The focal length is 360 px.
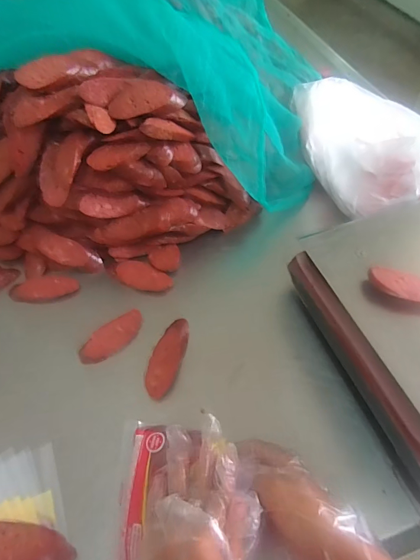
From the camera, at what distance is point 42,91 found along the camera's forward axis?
44.3 cm

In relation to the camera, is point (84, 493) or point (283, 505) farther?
point (84, 493)

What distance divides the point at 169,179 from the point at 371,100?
45.1 centimetres

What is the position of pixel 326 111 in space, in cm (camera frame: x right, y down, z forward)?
(21.2, -30.7, 65.1)

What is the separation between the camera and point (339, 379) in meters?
0.444

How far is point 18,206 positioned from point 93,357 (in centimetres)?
24.5

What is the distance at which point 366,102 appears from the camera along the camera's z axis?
0.669 meters

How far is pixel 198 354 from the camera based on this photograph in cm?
46.9

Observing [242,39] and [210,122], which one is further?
[242,39]

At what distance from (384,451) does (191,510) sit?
0.741 ft

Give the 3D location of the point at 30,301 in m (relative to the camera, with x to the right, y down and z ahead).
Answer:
(-0.261, 0.031, 0.519)

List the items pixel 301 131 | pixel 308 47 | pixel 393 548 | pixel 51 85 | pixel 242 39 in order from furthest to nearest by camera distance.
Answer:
pixel 308 47
pixel 242 39
pixel 301 131
pixel 51 85
pixel 393 548

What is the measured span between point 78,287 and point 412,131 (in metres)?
0.641

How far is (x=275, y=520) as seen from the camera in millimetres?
297

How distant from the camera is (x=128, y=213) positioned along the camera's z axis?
0.524m

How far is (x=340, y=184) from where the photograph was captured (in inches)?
21.89

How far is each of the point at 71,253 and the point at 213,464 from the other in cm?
36.0

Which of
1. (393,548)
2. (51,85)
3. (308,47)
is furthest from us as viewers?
(308,47)

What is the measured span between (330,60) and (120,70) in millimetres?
640

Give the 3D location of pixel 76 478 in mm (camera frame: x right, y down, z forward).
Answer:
(-144, 213, 384)

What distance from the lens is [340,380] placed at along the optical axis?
0.443 meters

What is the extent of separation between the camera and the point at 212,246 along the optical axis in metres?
0.578

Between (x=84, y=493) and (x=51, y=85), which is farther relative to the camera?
(x=51, y=85)
